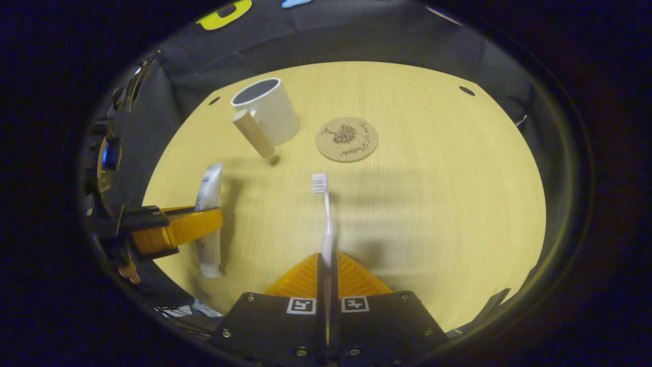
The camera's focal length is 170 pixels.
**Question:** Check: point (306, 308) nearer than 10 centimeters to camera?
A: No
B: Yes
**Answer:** B

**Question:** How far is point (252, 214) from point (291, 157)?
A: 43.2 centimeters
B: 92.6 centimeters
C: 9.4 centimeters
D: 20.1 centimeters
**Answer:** C

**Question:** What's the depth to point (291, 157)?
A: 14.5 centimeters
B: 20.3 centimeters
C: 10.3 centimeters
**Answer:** B

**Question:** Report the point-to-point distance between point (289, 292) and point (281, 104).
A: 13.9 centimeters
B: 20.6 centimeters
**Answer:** B

